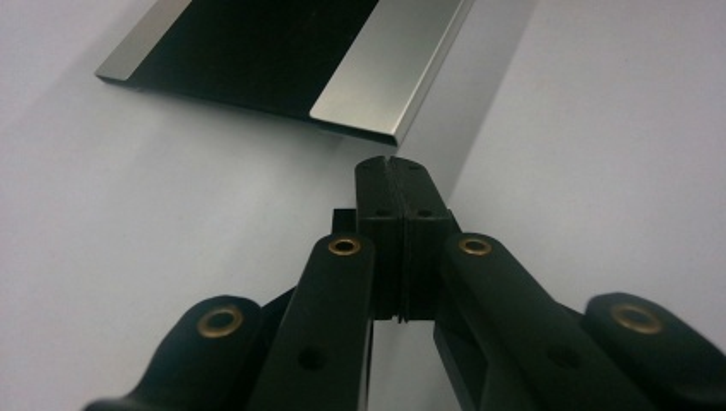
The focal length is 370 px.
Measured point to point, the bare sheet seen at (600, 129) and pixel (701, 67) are 4.3 cm apart.
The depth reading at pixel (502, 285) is 6.5 cm.
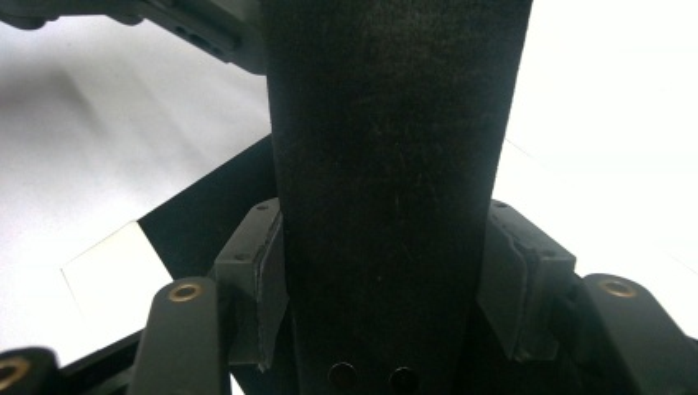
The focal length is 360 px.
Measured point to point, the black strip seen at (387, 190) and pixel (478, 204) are 2.0 cm apart.
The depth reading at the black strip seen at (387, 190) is 7.2 cm.
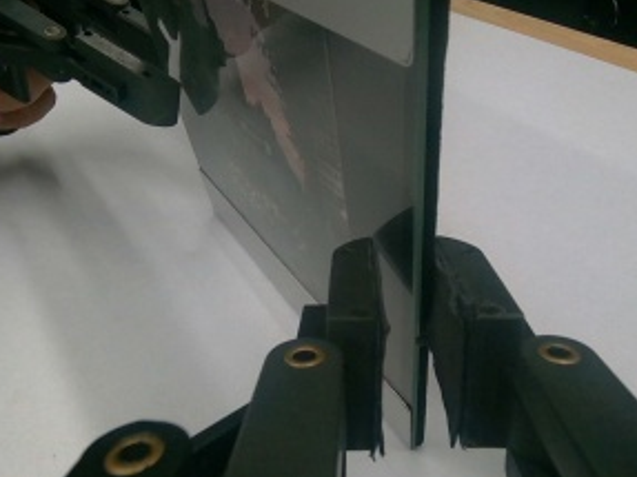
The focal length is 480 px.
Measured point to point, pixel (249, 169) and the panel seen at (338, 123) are 9.4 cm apart.
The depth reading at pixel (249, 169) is 17.9 cm.
